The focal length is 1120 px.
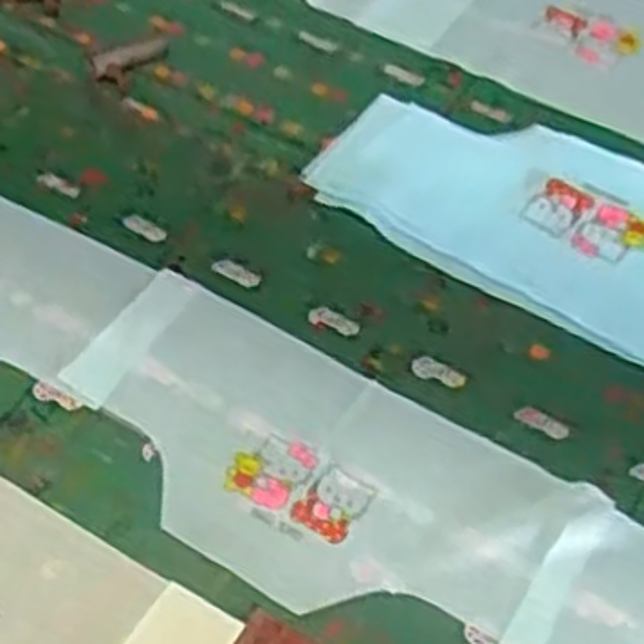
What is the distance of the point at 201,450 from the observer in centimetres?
68.3

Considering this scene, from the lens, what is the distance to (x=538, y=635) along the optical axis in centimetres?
62.6

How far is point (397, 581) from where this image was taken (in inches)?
25.12

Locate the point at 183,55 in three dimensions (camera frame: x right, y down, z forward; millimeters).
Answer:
(-116, -217, 950)

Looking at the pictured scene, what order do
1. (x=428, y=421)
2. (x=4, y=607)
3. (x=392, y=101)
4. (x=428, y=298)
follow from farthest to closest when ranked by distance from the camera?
(x=392, y=101) → (x=428, y=298) → (x=428, y=421) → (x=4, y=607)

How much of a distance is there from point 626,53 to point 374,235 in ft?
1.023

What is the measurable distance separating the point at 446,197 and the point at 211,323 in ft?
0.682

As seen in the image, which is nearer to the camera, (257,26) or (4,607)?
(4,607)

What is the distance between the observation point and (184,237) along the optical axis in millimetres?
808

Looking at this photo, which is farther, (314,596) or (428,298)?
(428,298)

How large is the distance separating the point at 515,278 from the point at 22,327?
13.33 inches

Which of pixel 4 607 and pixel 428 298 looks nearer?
pixel 4 607

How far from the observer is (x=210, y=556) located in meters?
0.632

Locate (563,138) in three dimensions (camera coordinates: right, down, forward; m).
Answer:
(0.181, -0.137, 0.916)

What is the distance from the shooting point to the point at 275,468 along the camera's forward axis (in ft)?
2.237

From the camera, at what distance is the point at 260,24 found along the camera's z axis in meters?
0.991

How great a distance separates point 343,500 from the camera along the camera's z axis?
2.200 feet

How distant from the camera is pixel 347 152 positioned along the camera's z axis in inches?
34.08

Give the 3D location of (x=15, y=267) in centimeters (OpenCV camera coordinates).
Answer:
(-21.3, -3.8, 76.9)

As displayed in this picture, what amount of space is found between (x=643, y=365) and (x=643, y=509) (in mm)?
107

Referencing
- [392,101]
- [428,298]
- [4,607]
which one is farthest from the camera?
[392,101]

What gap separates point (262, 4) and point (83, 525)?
1.780ft
